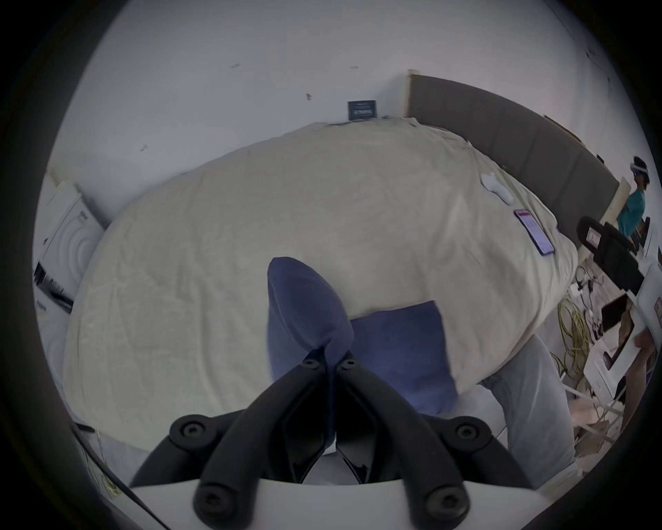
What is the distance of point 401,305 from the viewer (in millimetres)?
299

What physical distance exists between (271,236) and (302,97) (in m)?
0.911

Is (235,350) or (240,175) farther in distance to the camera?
(240,175)

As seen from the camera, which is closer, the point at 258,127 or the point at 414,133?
the point at 414,133

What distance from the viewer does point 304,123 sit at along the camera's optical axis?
2.955ft

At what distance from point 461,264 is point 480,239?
10.2 cm

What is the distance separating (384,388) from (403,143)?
0.798m

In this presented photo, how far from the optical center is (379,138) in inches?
26.04

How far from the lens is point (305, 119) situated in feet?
2.892

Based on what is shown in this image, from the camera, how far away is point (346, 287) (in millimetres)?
324

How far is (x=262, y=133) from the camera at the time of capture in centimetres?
87.2

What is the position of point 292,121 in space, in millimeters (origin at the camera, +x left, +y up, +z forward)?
(213, 787, 872)

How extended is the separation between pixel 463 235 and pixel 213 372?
1.814ft

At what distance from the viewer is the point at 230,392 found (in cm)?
23.3

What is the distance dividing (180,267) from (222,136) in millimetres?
855

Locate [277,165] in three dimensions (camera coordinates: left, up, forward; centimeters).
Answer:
(18.6, 34.6, 60.2)

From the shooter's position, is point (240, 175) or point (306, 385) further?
point (240, 175)

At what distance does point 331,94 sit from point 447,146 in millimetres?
682

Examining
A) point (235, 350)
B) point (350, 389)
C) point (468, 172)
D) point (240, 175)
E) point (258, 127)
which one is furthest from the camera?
point (258, 127)

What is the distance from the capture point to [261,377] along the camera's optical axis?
24.8cm

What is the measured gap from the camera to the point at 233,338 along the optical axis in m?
0.283

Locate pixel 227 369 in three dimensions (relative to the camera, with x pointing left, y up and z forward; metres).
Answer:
(0.165, -0.165, 0.254)

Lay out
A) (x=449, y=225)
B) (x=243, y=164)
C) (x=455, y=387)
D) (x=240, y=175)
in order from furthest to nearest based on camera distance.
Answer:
(x=243, y=164), (x=240, y=175), (x=449, y=225), (x=455, y=387)
